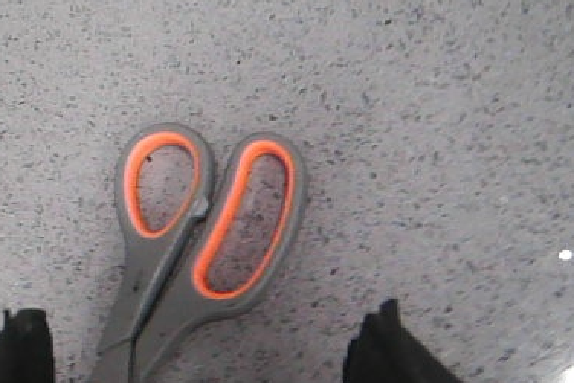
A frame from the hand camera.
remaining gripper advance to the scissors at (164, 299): 15 centimetres
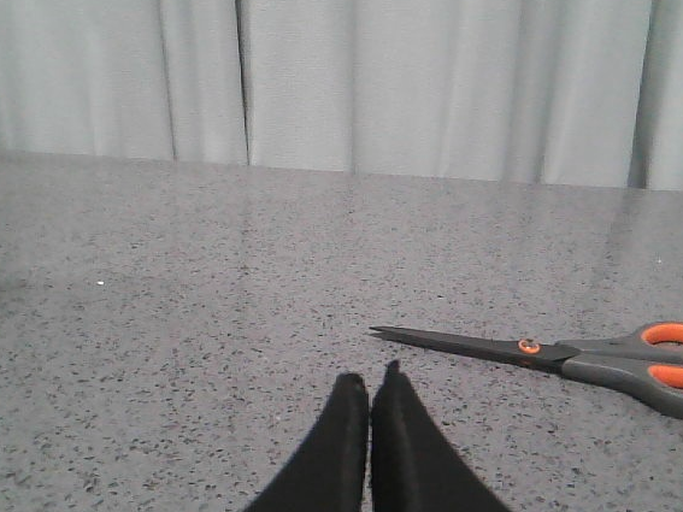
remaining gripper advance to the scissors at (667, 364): 15 centimetres
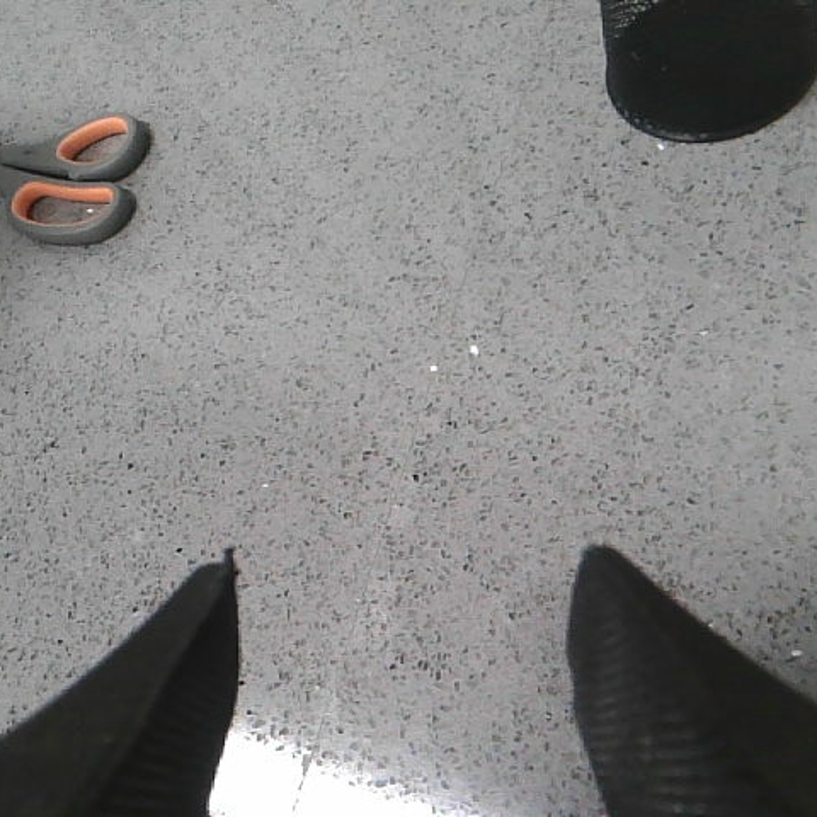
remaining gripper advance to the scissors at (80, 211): 34 centimetres
